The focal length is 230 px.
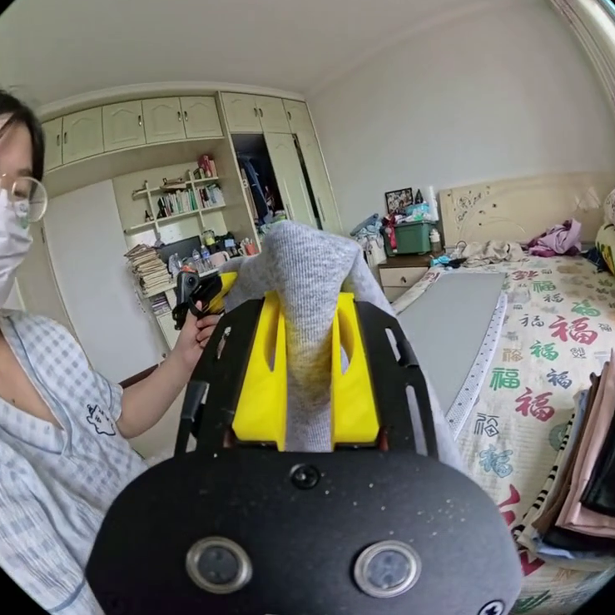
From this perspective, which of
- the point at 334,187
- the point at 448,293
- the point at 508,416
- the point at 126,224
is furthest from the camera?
the point at 334,187

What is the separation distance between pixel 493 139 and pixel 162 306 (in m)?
3.87

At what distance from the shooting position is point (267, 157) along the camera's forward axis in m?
2.67

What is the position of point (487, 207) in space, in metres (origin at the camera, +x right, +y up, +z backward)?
(1.811, 0.987, -1.821)

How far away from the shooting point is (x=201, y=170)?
8.459 ft

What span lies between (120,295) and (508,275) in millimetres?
3855

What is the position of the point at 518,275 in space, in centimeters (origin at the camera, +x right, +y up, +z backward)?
(150.7, 21.4, -125.9)

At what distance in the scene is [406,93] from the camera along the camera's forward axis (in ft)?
6.22

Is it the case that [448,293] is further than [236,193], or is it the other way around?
[236,193]

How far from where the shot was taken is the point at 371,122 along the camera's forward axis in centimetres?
237.1

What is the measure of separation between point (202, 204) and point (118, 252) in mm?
1221

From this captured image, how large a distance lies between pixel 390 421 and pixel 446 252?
2519mm

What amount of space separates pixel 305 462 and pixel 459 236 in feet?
9.01

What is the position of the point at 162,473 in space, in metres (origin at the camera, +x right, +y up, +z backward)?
(-0.036, -0.042, -0.044)

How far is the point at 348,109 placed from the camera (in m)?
2.48

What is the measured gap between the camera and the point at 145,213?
7.778 feet

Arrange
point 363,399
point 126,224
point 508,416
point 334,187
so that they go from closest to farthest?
point 363,399 → point 508,416 → point 126,224 → point 334,187

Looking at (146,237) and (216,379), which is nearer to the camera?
(216,379)

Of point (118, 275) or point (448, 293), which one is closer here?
point (448, 293)

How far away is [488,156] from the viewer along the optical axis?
5.372ft

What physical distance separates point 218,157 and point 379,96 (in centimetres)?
218.4

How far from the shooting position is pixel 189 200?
2574 millimetres

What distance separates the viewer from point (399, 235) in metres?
2.44
